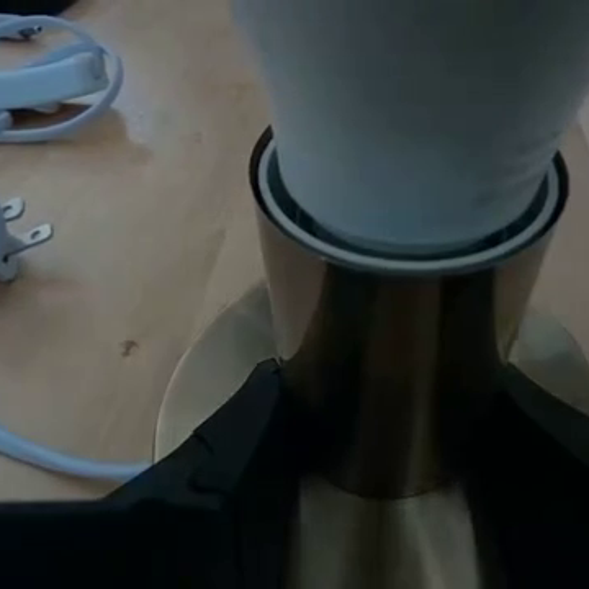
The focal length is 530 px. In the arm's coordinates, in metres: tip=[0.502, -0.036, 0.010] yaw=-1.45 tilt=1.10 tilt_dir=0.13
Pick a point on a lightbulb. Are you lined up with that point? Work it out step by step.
Lightbulb: at (421, 113)
Where the gripper would land, going straight down: (384, 428)
Error right in the picture: about -0.001 m
Error up in the picture: about -0.015 m (as if seen from straight overhead; perspective puts the point's pixel above the landing spot)
Picture right, in the arm's axes = (cos(yaw), sin(yaw)) = (cos(-1.45), sin(-1.45)) = (0.121, -0.993)
Picture up, in the arm's axes = (-sin(yaw), cos(yaw)) = (0.993, 0.121)
Move = error right * picture right + error up * picture up = -0.001 * (0.121, -0.993) + (-0.015) * (0.993, 0.121) = (-0.015, -0.001) m
Target = tip + move = (0.502, -0.036) + (-0.015, -0.001) = (0.487, -0.037) m
Distance to move = sqrt((-0.015)^2 + (-0.001)^2) = 0.015 m
Lined up (within 0.02 m)? 0.015 < 0.02, so yes
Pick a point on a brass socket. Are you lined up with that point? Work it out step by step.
Brass socket: at (404, 377)
Where the gripper would land, going straight down: (384, 428)
Error right in the picture: about 0.000 m
Error up in the picture: about -0.020 m (as if seen from straight overhead; perspective puts the point's pixel above the landing spot)
Picture right, in the arm's axes = (cos(yaw), sin(yaw)) = (cos(-1.45), sin(-1.45)) = (0.121, -0.993)
Picture up, in the arm's axes = (-sin(yaw), cos(yaw)) = (0.993, 0.121)
Move = error right * picture right + error up * picture up = 0.000 * (0.121, -0.993) + (-0.020) * (0.993, 0.121) = (-0.020, -0.002) m
Target = tip + move = (0.502, -0.036) + (-0.020, -0.002) = (0.482, -0.038) m
Distance to move = sqrt((-0.020)^2 + (-0.002)^2) = 0.02010 m
Lined up (within 0.02 m)? 0.02010 >= 0.02, so no
